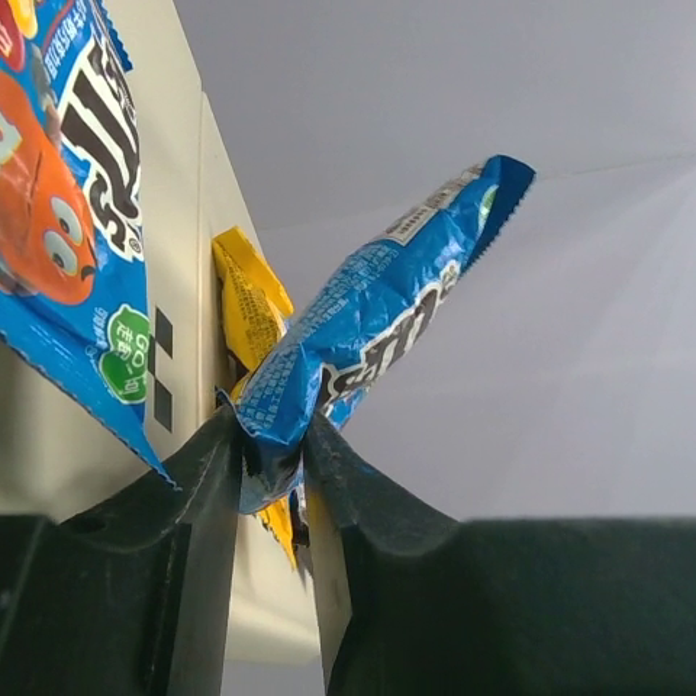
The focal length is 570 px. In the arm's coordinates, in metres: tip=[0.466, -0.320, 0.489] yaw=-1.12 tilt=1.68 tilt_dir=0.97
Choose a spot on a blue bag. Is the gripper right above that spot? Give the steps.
Blue bag: pixel (379, 303)
Spot straight below the gripper: (270, 422)
Gap right in the picture ≈ -0.025 m (as if seen from straight overhead; perspective puts the point's pixel right of the landing spot)
Gap up in the picture ≈ 0.002 m
Picture right, in the arm's axes = (cos(yaw), sin(yaw)) = (cos(-1.12), sin(-1.12)) = (0.436, -0.900)
Picture up, in the arm's axes = (-sin(yaw), cos(yaw)) = (0.900, 0.436)
Move = gap right × picture right + gap up × picture up = -0.025 × (0.436, -0.900) + 0.002 × (0.900, 0.436) = (-0.009, 0.023) m
Target = tip + move = (0.466, -0.320) + (-0.009, 0.023) = (0.457, -0.297) m
Length of the move = √((-0.009)² + 0.023²) = 0.025 m
Lined up (within 0.02 m)? 0.025 ≥ 0.02, so no
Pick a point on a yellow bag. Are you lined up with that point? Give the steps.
Yellow bag: pixel (255, 300)
Spot straight below the gripper: (270, 422)
Gap right in the picture ≈ -0.009 m
Gap up in the picture ≈ 0.092 m
Picture right, in the arm's axes = (cos(yaw), sin(yaw)) = (cos(-1.12), sin(-1.12)) = (0.436, -0.900)
Picture up, in the arm's axes = (-sin(yaw), cos(yaw)) = (0.900, 0.436)
Move = gap right × picture right + gap up × picture up = -0.009 × (0.436, -0.900) + 0.092 × (0.900, 0.436) = (0.079, 0.048) m
Target = tip + move = (0.466, -0.320) + (0.079, 0.048) = (0.545, -0.272) m
Length of the move = √(0.079² + 0.048²) = 0.092 m
Lined up (within 0.02 m)? 0.092 ≥ 0.02, so no
